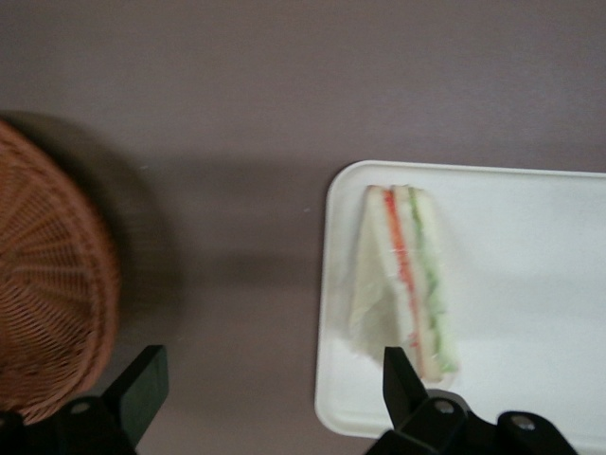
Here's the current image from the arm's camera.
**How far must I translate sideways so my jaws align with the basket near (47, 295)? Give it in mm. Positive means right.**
-232

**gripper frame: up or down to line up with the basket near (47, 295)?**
down

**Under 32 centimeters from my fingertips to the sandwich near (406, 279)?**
yes

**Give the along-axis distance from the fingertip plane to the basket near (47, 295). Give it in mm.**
182

